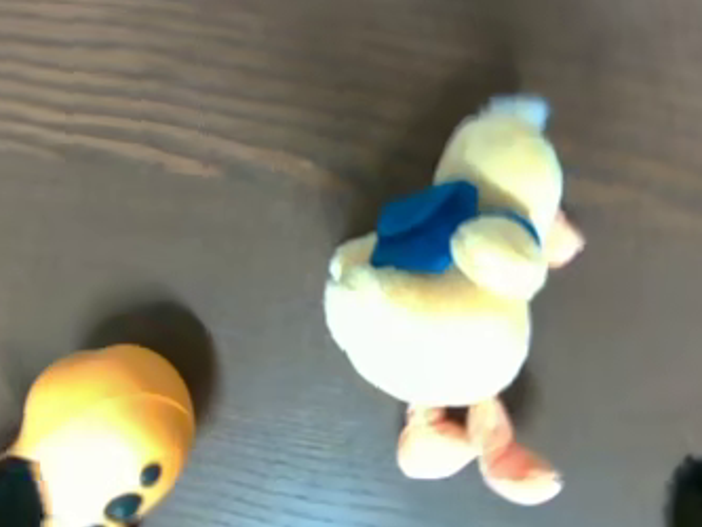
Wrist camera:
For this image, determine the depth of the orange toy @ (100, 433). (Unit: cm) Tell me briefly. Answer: About 23 centimeters.
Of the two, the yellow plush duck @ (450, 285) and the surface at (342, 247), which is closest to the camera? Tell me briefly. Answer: The closer one is the yellow plush duck @ (450, 285).
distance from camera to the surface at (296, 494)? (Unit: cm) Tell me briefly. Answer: It's about 29 centimeters away.
